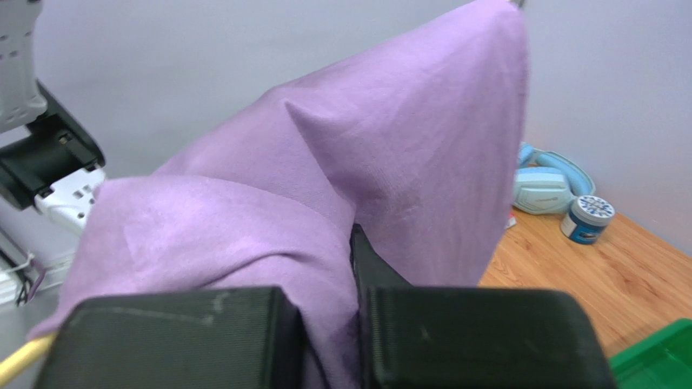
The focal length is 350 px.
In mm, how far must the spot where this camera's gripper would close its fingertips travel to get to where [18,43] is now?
295

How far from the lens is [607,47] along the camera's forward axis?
2.086 feet

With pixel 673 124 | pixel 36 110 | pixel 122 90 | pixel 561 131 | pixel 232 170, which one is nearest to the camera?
pixel 232 170

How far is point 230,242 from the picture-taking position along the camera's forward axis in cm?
8.6

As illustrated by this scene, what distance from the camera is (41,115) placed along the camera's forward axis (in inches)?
14.03

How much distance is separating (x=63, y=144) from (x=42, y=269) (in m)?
0.349

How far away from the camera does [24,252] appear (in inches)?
21.75

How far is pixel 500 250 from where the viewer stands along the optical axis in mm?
634

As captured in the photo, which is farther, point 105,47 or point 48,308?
point 48,308

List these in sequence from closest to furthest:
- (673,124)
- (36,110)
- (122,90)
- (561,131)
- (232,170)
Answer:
(232,170), (36,110), (122,90), (673,124), (561,131)

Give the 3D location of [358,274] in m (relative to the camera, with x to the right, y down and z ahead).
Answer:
(0.004, 0.021, 0.091)

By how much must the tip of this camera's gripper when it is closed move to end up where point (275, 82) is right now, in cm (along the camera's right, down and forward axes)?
(-11.4, -21.2, 46.0)

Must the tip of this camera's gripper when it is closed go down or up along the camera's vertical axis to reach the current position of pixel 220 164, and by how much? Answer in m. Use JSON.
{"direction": "up", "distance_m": 0.026}

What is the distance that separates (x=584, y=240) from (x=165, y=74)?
0.772 metres

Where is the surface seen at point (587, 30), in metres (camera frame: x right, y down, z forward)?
(0.468, -0.310, 0.656)

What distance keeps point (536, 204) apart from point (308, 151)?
667 mm

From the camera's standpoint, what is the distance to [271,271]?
81mm

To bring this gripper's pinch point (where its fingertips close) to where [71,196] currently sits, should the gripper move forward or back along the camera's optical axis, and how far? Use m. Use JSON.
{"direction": "forward", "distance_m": 0.198}

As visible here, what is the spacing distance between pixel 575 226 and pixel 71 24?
0.843 meters

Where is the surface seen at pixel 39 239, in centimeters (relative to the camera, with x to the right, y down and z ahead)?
(-49.0, 7.4, 56.0)

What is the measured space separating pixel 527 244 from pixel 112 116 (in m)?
0.734

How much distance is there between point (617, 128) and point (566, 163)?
0.385 ft

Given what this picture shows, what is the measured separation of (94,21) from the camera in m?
0.445

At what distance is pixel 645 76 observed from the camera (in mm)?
602

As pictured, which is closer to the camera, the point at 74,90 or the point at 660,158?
the point at 74,90

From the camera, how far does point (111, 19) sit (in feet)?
1.489

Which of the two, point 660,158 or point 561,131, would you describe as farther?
point 561,131
